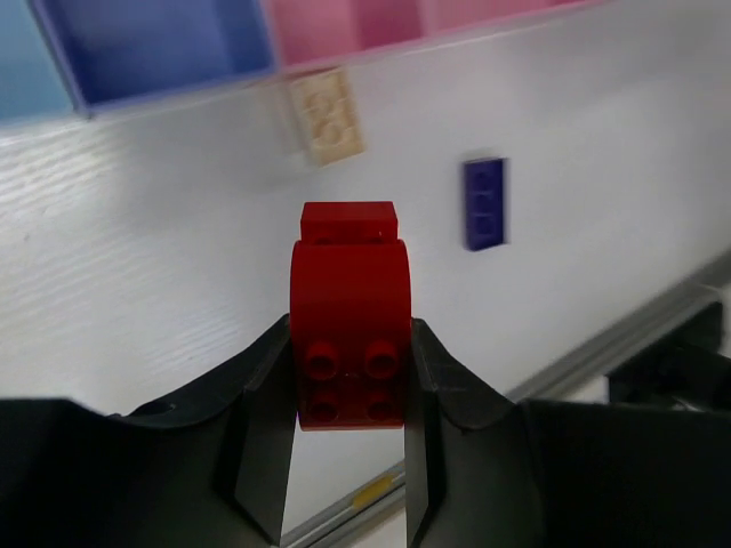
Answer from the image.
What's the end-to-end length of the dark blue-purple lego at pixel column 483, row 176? 0.064 m.
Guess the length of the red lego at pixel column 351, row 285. 0.072 m.
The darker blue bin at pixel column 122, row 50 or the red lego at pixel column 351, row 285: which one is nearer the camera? The red lego.
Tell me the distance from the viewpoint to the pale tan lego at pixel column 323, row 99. 0.244 m.
